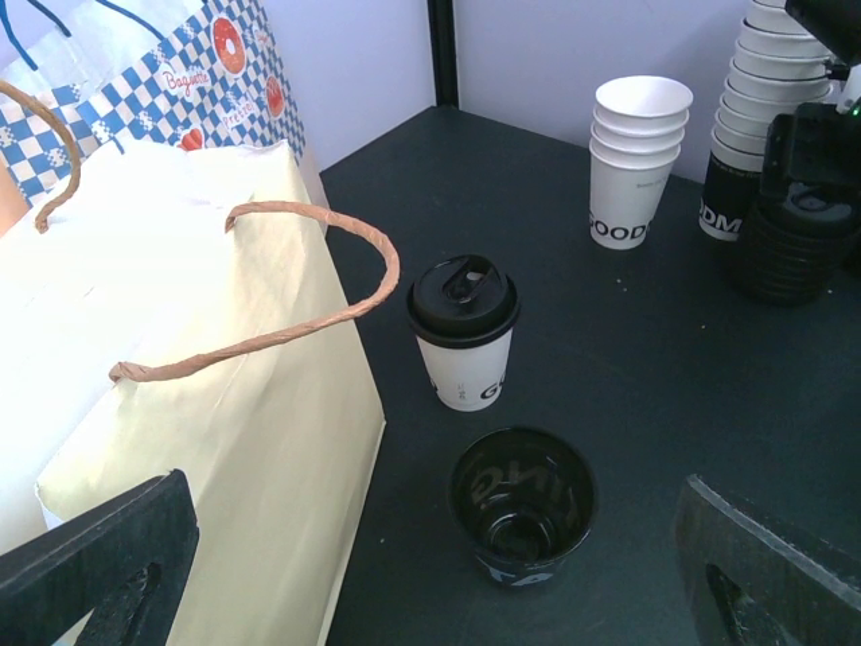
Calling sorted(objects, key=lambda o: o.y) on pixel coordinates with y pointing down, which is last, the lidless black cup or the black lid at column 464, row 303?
the lidless black cup
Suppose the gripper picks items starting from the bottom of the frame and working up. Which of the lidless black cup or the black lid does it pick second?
the black lid
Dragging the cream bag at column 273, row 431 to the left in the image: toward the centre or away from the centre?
away from the centre
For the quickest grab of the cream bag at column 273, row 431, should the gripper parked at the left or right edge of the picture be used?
left
